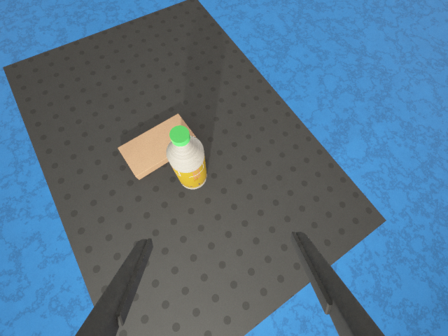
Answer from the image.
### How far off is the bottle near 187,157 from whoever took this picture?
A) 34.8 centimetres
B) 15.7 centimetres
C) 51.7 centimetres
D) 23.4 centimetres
A) 34.8 centimetres

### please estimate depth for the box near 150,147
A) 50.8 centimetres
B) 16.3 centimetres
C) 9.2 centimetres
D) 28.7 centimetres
A) 50.8 centimetres

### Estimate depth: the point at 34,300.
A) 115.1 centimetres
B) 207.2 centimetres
A) 115.1 centimetres

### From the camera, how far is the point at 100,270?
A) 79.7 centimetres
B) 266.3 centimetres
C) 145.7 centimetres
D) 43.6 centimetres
D) 43.6 centimetres

